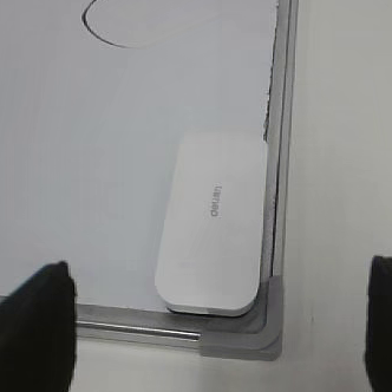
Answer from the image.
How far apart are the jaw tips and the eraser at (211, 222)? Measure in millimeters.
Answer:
232 mm.
